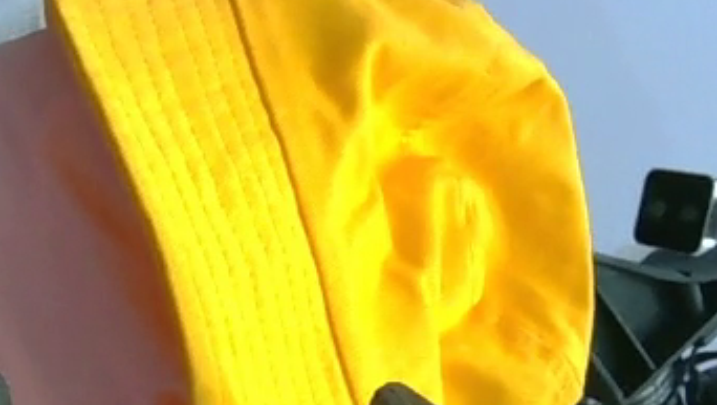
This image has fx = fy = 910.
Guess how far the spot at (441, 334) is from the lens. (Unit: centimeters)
It's 27 centimeters away.
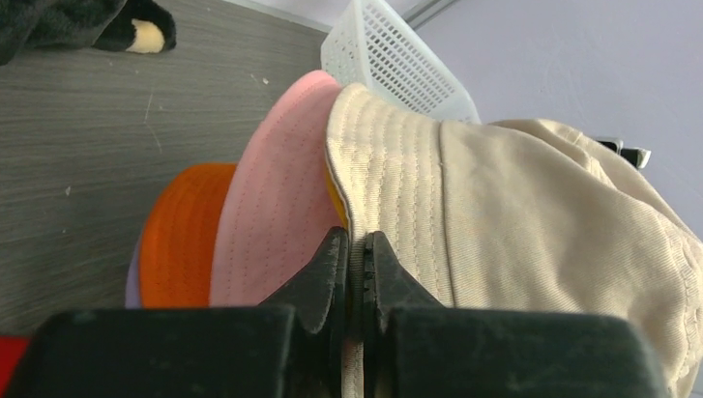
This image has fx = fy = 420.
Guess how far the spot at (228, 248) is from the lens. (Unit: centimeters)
It's 14 centimeters away.
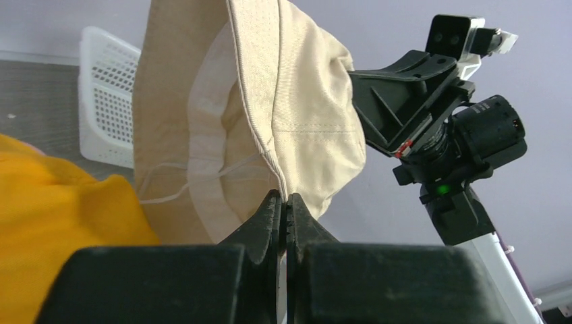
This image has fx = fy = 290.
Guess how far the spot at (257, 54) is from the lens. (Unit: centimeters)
It's 14 centimeters away.
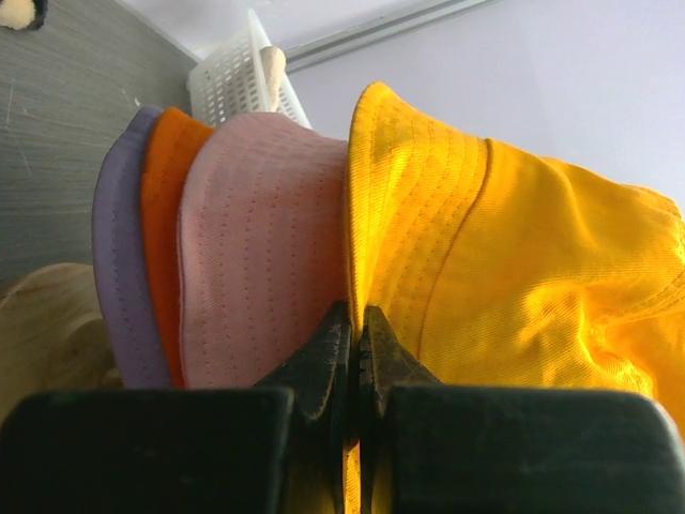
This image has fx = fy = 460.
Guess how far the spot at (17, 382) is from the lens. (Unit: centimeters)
It's 20 centimeters away.
